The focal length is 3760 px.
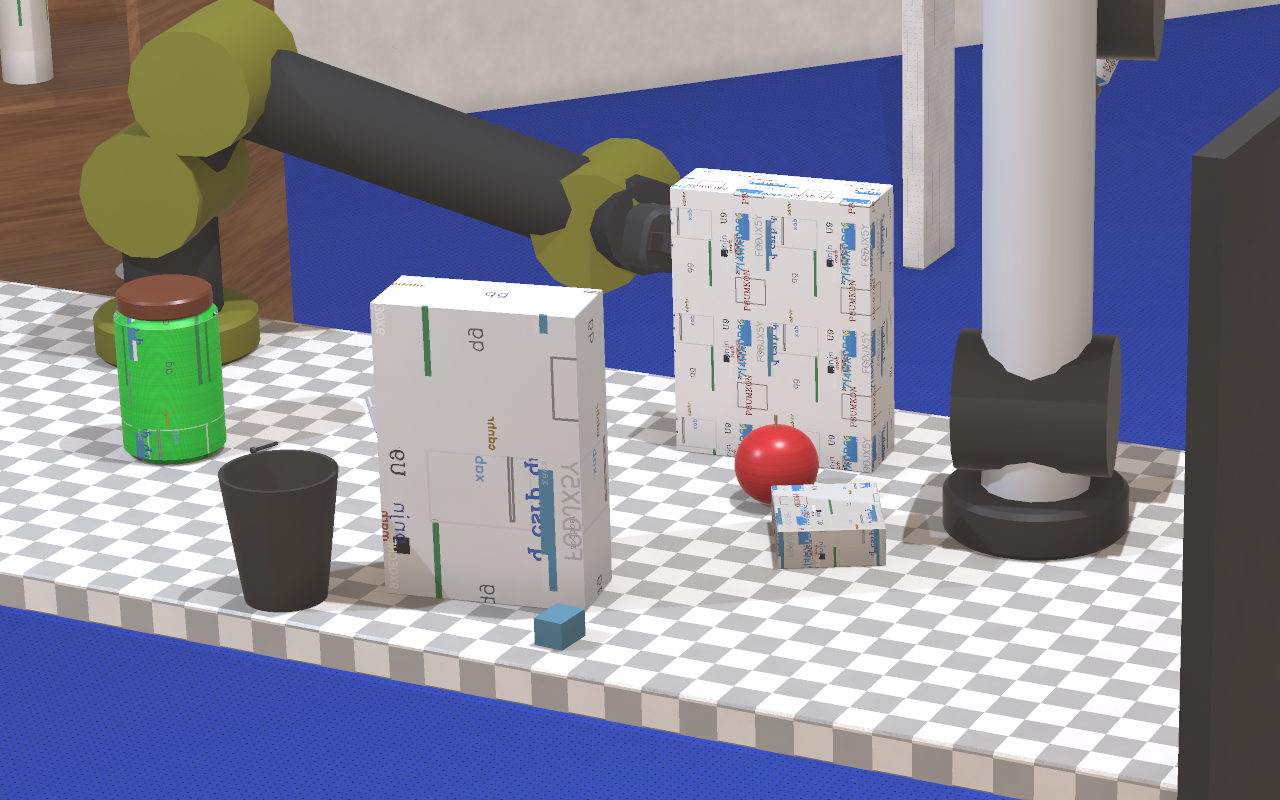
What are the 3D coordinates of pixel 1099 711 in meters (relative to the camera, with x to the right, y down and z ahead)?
(0.297, 0.201, 2.425)

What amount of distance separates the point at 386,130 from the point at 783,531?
0.614 meters

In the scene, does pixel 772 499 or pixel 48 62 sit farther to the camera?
pixel 48 62

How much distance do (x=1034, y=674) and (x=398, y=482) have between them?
1.524ft

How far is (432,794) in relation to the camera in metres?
3.984

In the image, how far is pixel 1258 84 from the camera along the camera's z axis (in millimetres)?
6579

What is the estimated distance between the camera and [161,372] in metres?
2.867

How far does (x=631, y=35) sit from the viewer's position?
6.619m

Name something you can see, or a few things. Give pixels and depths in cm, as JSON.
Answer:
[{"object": "jar", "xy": [169, 369], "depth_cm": 286.7}]

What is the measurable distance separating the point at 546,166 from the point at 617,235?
0.276ft

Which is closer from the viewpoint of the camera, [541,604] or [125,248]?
[541,604]

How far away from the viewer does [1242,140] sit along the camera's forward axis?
2.197 meters

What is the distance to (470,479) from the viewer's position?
8.508 ft

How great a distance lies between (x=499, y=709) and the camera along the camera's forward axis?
4184mm

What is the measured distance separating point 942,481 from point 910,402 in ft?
7.466

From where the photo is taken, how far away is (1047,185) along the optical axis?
2600 millimetres

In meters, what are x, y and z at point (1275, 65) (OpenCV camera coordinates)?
(1.133, -0.596, 6.697)
